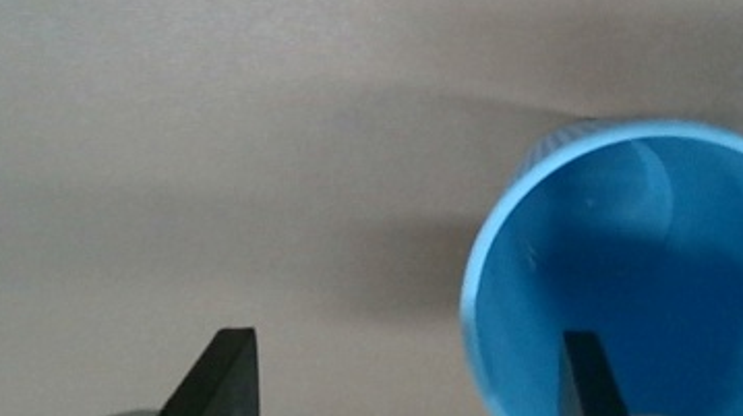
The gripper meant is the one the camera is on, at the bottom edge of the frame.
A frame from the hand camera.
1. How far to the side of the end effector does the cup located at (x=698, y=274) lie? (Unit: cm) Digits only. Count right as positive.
+8.3
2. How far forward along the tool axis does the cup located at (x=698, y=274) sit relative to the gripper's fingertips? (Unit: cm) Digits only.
7.6
